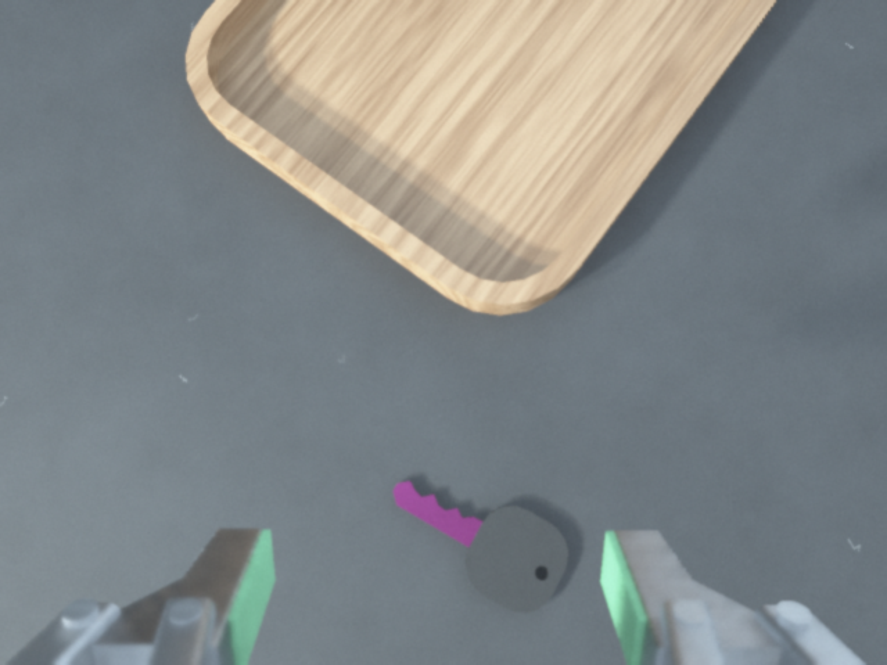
What's the remaining forward stroke to the key seen at (499, 549)? Measure in centimetres.
approx. 6.3 centimetres

What's the remaining forward stroke to the surface at (606, 212)? Measure in centimetres.
approx. 10.5 centimetres

What's the remaining forward stroke to the tray seen at (466, 119)? Measure in centimetres.
approx. 13.4 centimetres

